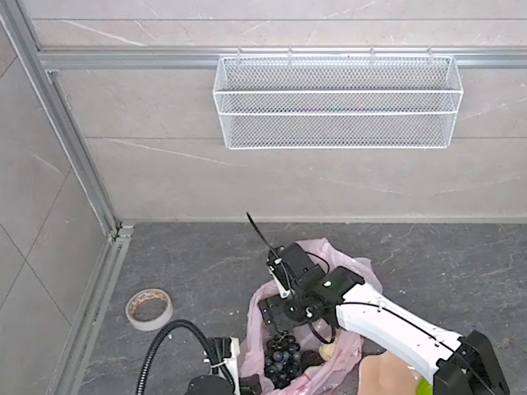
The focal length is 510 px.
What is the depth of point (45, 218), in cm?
100.1
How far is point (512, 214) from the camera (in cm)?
125.9
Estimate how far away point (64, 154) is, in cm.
106.6
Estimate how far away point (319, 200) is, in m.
1.215
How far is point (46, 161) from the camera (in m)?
0.987
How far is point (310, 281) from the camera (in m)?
0.794
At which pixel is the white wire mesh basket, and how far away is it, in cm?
(267, 107), 95.5 cm
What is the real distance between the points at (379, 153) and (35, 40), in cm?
68.7
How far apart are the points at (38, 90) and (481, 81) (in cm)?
84.8
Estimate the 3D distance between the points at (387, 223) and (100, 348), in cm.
69.0
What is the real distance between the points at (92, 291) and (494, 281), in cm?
91.0
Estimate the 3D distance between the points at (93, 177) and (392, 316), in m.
0.809
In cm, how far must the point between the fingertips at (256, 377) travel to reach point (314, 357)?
13.6
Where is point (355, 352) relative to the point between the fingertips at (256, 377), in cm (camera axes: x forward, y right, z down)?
2.9, 16.9, -3.8
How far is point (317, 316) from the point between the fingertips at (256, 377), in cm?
19.2
